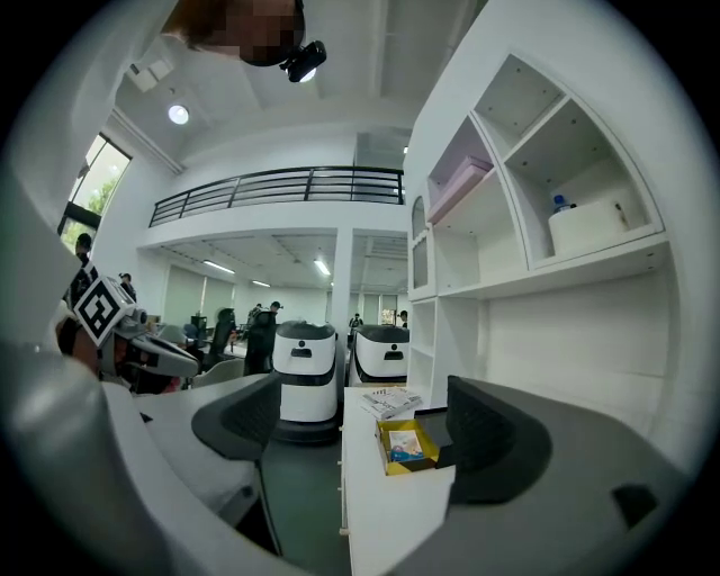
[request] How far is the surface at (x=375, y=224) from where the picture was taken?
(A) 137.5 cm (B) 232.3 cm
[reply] (B) 232.3 cm
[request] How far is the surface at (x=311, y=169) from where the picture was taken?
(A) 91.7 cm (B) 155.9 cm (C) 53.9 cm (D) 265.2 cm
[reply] (D) 265.2 cm
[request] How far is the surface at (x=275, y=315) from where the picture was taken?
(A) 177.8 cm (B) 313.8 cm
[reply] (A) 177.8 cm
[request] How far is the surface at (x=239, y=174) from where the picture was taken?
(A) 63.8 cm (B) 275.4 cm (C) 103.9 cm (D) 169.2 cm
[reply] (B) 275.4 cm
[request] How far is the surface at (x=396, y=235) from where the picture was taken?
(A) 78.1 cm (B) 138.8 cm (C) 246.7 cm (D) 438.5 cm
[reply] (C) 246.7 cm
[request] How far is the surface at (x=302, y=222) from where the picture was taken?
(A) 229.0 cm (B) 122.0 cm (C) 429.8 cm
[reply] (A) 229.0 cm
